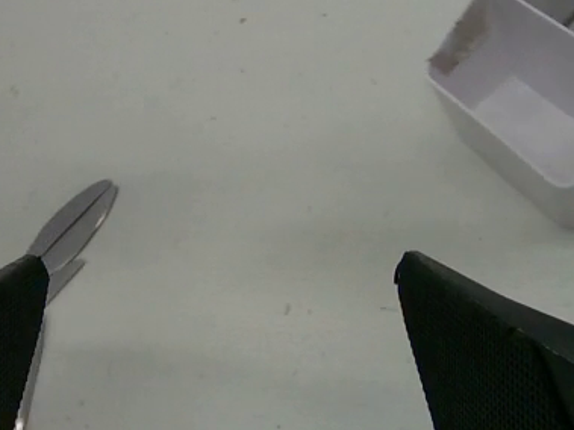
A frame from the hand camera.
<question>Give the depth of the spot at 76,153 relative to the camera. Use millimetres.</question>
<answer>502 mm.</answer>
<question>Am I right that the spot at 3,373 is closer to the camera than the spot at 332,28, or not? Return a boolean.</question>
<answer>True</answer>
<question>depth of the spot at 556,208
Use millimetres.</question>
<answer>297 mm.</answer>
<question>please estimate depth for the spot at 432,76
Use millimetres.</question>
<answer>303 mm.</answer>
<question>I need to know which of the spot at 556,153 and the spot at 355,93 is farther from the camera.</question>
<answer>The spot at 355,93.</answer>
